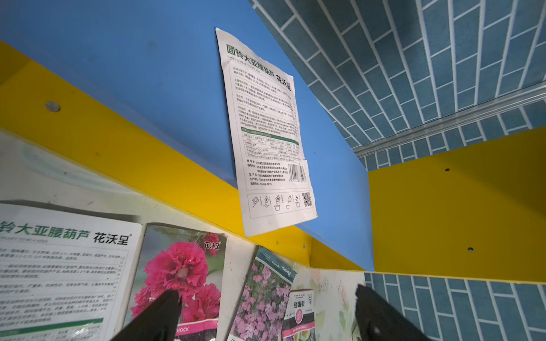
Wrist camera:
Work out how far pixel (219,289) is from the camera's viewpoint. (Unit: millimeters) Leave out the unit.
273
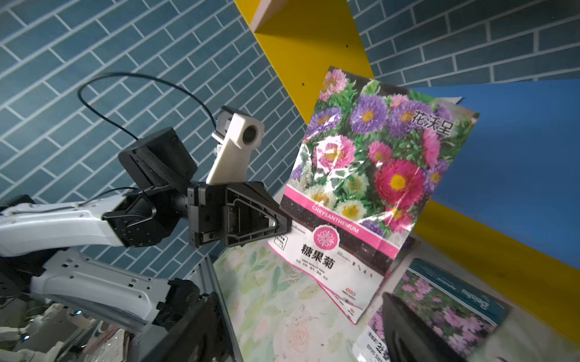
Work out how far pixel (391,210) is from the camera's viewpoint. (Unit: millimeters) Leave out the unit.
160
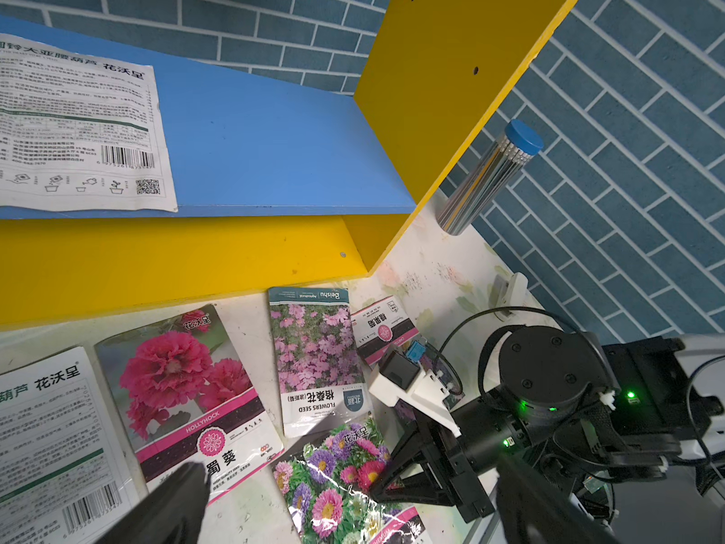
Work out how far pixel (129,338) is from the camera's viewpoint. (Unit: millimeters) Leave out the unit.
288
